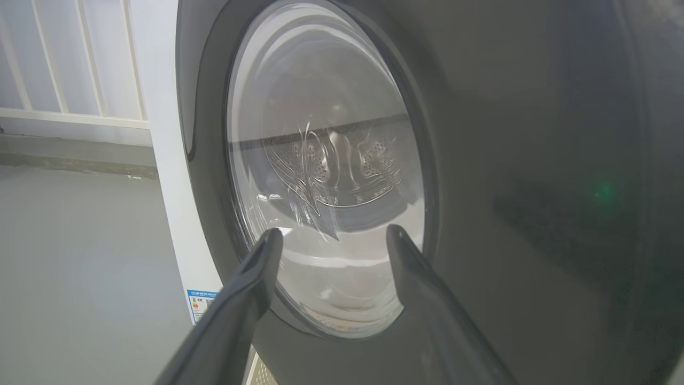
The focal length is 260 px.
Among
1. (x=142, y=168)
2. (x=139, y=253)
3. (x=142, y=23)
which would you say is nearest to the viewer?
(x=142, y=23)

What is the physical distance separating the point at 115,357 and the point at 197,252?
296mm

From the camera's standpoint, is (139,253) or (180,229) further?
(139,253)

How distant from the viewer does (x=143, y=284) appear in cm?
68.0

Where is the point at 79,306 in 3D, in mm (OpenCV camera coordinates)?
(-619, 283, 594)

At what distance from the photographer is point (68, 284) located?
641 mm

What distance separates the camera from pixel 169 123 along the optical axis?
0.39 metres

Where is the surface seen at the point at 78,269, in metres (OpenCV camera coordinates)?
(-0.715, 0.225, 0.689)

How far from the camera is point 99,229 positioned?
2.754 feet

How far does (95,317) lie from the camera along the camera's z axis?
1.892ft

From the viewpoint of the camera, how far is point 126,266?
2.378 ft

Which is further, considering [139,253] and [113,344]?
[139,253]

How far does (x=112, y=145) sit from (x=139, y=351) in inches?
39.44

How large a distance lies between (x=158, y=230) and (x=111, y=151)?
53.7 centimetres

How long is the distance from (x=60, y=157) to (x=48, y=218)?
1.085ft

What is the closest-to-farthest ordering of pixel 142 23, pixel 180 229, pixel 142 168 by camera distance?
pixel 142 23
pixel 180 229
pixel 142 168

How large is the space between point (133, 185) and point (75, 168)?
0.26 m

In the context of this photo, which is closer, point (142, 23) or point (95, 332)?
point (142, 23)

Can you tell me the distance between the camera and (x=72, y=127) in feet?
3.58

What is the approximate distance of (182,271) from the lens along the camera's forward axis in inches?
19.96

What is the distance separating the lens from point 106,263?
0.72 meters

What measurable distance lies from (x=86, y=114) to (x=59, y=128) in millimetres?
210

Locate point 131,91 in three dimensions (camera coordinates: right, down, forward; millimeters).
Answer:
(-818, -376, 1001)
